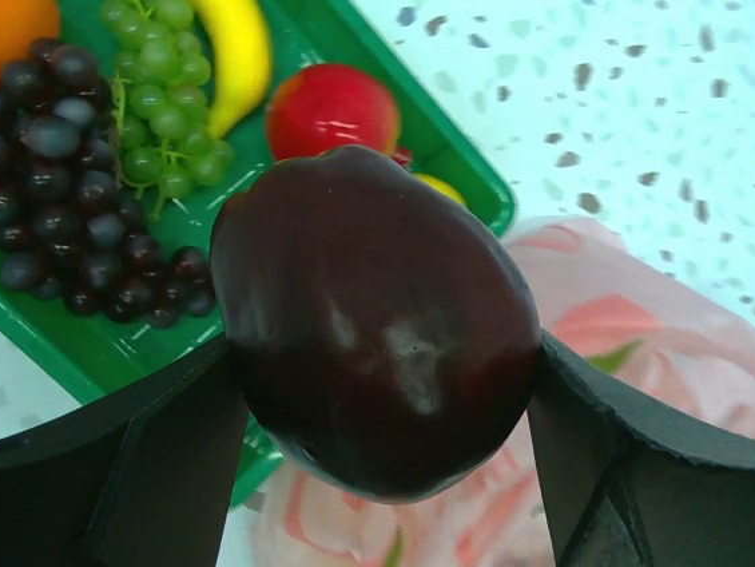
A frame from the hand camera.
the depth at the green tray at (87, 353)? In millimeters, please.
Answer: 267 millimeters
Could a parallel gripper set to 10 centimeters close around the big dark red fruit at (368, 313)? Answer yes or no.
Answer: yes
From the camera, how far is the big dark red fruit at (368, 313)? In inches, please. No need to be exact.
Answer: 4 inches
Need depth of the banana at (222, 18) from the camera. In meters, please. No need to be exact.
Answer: 0.30 meters
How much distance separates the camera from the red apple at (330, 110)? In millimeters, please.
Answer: 277 millimeters
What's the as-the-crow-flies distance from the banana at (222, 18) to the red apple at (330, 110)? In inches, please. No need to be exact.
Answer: 4 inches
